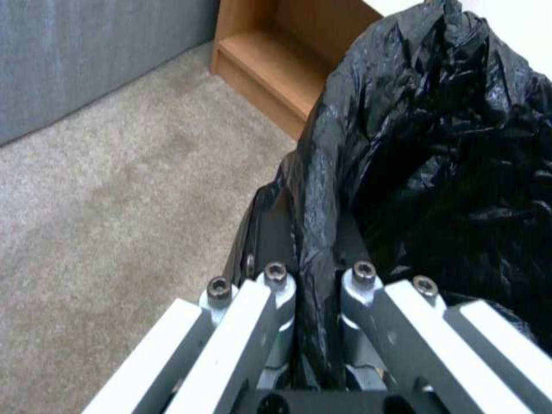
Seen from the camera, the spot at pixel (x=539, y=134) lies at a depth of 16.3 cm.
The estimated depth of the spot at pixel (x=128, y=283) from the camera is 38.1 cm.
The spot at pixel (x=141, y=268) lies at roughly 39.9 cm from the camera.
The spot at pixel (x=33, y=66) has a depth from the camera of 39.3 cm.
